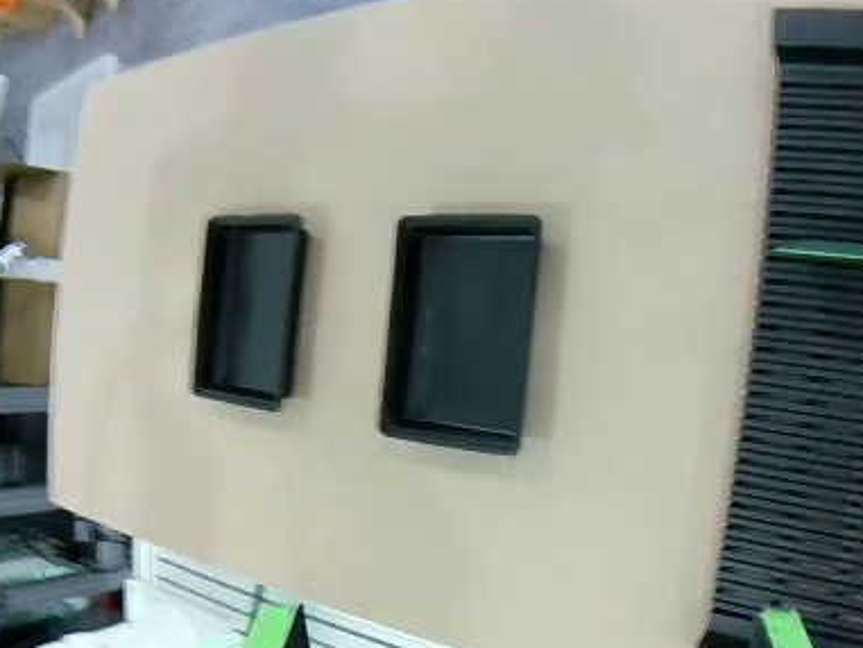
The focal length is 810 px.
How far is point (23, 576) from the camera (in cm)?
200.5
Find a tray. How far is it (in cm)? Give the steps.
Location: (463, 297)
Opposite edges: (450, 444), (471, 216)
Span in the image = √((471 - 450)² + (444 - 216)²) = 229 px
Actual span ≈ 18.7 cm
Distance from the camera = focal length × actual span / span in the image = 810 × 18.7 / 229 = 66.1 cm
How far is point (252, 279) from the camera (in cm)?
80.4
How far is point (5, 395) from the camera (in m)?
1.763
